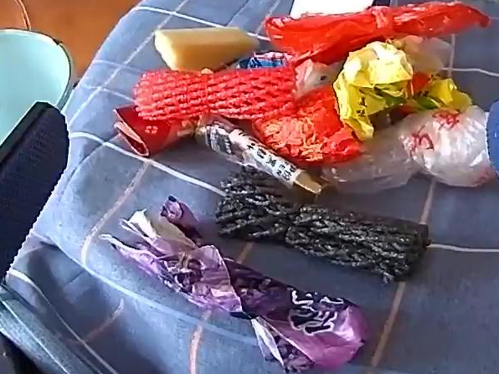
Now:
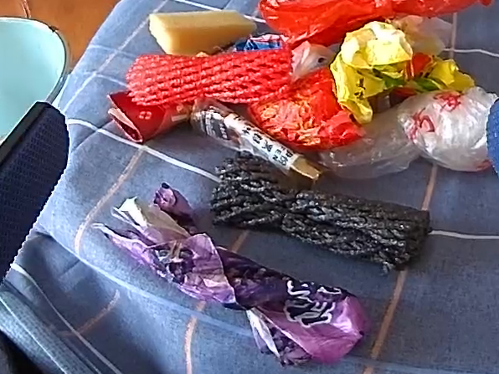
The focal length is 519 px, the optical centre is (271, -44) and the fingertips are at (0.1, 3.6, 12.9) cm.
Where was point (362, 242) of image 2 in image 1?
[363, 254]
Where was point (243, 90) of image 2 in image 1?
[247, 107]
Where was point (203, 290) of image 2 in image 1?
[210, 300]
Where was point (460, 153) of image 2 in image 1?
[458, 169]
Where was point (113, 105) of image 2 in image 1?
[119, 119]
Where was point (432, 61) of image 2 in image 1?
[431, 80]
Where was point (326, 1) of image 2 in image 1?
[329, 21]
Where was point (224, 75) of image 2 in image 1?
[230, 92]
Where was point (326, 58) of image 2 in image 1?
[328, 77]
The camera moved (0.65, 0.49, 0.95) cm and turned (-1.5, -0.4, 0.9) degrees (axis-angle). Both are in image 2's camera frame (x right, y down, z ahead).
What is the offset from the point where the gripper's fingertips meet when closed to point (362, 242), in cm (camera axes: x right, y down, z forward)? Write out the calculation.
In image 1: (363, 254)
Lens distortion: too large to triangulate
Estimated depth ≈ 23.0 cm
Right of the camera ≈ 4.6 cm
Down from the camera ≈ 14.4 cm
Offset = (right, down, depth) - fingertips = (4.6, 14.4, 23.0) - (0.1, 3.6, 12.9) = (4.5, 10.8, 10.1) cm
Between the fingers? no
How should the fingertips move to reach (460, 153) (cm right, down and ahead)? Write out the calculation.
In image 1: (458, 169)
Lens distortion: too large to triangulate
Estimated depth ≈ 27.5 cm
Right of the camera ≈ 11.1 cm
Down from the camera ≈ 11.6 cm
Offset = (right, down, depth) - fingertips = (11.1, 11.6, 27.5) - (0.1, 3.6, 12.9) = (11.0, 8.0, 14.6) cm
Between the fingers? no
